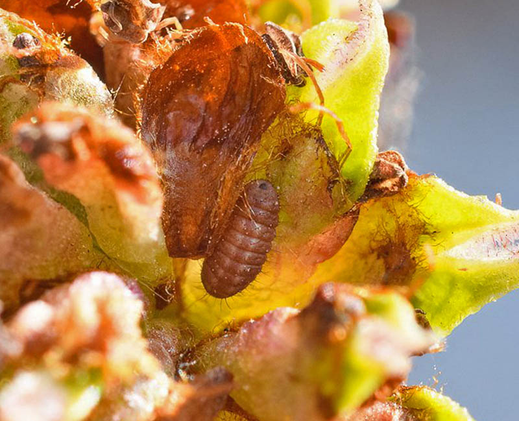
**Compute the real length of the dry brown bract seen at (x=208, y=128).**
About 0.011 metres.

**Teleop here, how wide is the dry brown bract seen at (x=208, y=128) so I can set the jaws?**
About 0.006 metres.

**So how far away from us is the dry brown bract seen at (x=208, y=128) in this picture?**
About 0.053 metres.

